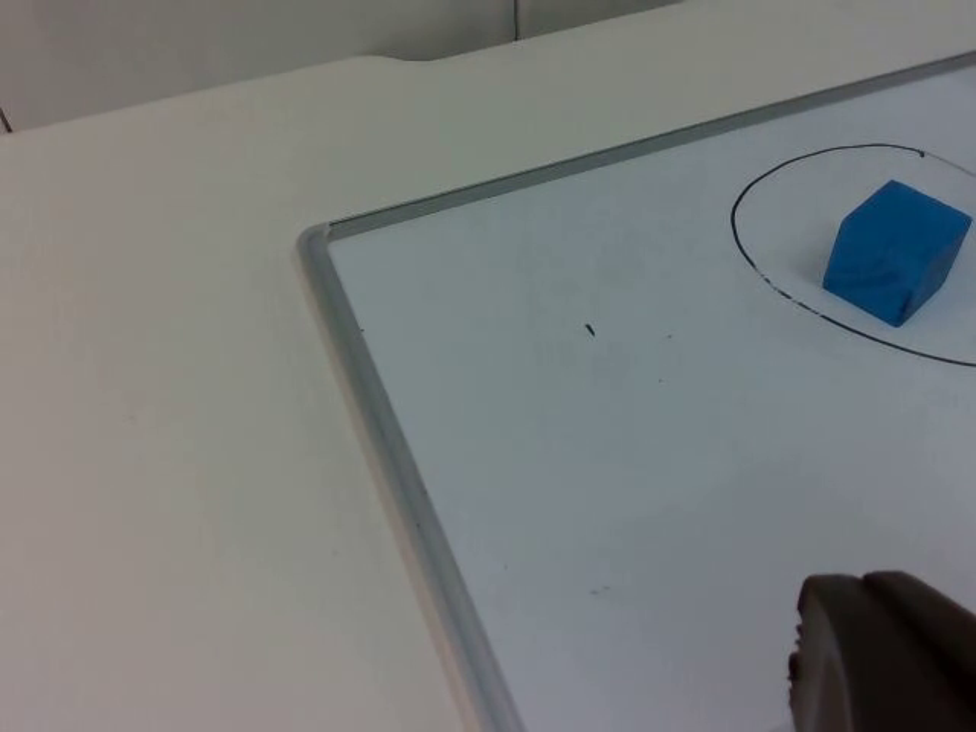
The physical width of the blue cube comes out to 63 millimetres.
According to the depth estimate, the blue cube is 496 millimetres from the camera.
